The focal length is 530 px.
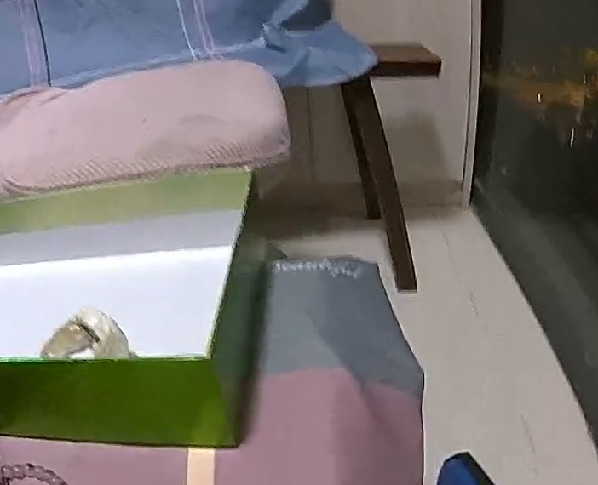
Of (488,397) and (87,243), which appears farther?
(488,397)

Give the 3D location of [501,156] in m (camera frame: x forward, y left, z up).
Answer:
(1.139, -0.468, 0.205)

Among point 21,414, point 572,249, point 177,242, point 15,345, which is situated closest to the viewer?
point 21,414

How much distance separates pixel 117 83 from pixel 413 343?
0.655 meters

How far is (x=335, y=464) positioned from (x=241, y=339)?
0.090m

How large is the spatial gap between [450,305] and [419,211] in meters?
0.360

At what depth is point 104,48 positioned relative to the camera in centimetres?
94.5

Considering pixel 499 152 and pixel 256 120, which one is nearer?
pixel 256 120

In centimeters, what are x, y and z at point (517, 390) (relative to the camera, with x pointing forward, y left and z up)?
(81.8, -38.1, -23.9)

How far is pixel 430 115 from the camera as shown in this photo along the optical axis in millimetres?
1171

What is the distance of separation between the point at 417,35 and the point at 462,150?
0.306 m

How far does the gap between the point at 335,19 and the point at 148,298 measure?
0.847m

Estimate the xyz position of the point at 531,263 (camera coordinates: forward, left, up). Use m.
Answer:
(1.011, -0.483, -0.030)

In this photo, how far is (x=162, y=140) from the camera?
467mm

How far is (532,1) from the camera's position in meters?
0.888

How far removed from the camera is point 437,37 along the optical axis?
42.17 inches

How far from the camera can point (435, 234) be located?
1.219 m

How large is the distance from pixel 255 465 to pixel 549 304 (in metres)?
0.848

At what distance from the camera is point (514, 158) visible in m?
1.073

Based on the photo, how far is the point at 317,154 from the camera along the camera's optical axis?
3.971 ft

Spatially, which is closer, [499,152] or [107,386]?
[107,386]

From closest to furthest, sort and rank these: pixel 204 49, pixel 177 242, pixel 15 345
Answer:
pixel 15 345
pixel 177 242
pixel 204 49

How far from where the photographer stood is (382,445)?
0.280 metres
